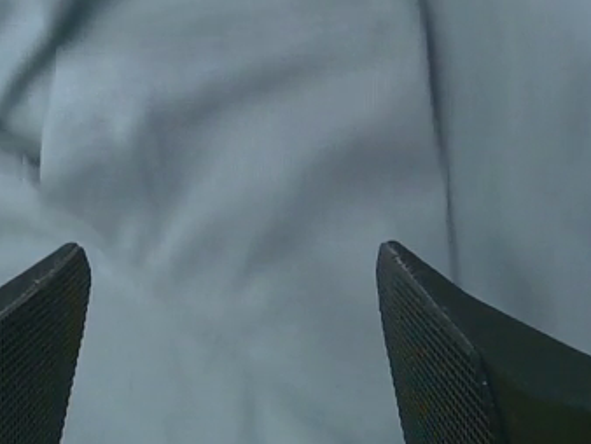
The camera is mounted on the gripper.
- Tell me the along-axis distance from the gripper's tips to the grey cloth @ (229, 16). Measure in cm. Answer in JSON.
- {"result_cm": 9.9}
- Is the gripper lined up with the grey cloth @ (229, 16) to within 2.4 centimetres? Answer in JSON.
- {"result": true}
